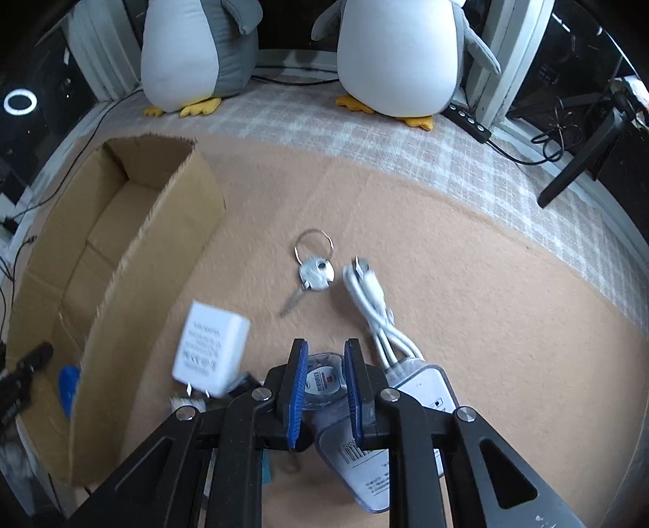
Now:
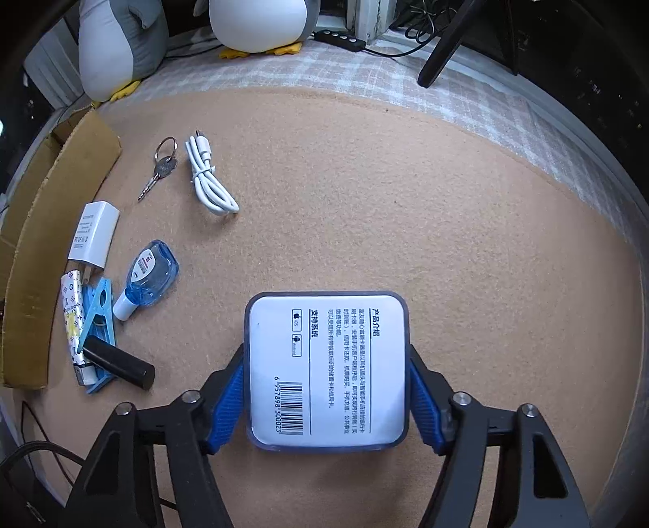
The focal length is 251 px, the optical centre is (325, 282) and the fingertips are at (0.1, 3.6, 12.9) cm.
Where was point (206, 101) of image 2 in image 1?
[349, 180]
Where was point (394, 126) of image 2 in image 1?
[532, 270]
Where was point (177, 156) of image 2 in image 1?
[333, 263]
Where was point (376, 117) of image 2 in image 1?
[521, 256]
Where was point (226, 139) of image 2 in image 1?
[396, 259]
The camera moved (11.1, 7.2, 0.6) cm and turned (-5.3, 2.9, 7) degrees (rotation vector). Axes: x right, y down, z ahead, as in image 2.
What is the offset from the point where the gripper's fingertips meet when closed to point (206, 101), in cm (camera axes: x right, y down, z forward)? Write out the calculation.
In image 1: (349, 180)
Lens distortion: too large to triangulate
Depth ≈ 17.1 cm
Right of the camera ≈ -11.2 cm
Down from the camera ≈ -17.0 cm
Offset = (right, down, depth) − fingertips = (-11.2, -17.0, 17.1) − (0.1, 3.6, 12.9) = (-11.3, -20.6, 4.2) cm
Would closing now pinch that exact spot? no
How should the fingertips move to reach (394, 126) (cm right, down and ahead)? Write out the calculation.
In image 1: (532, 270)
Lens distortion: too large to triangulate
Depth ≈ 15.8 cm
Right of the camera ≈ 5.2 cm
Down from the camera ≈ -11.7 cm
Offset = (right, down, depth) − fingertips = (5.2, -11.7, 15.8) − (0.1, 3.6, 12.9) = (5.1, -15.3, 2.9) cm
Would closing now pinch that exact spot? no
